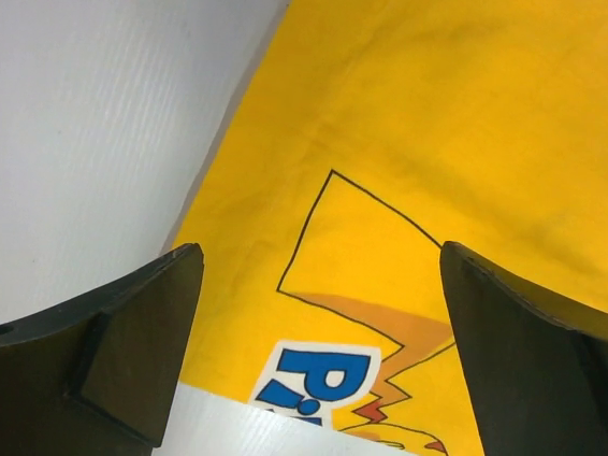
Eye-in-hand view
**Before grasping the yellow cloth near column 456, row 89, should you move the gripper right? (yes/no)**
yes

**Would the gripper still be short of the yellow cloth after advancing 30 centimeters in the direction it points? (yes/no)**
no

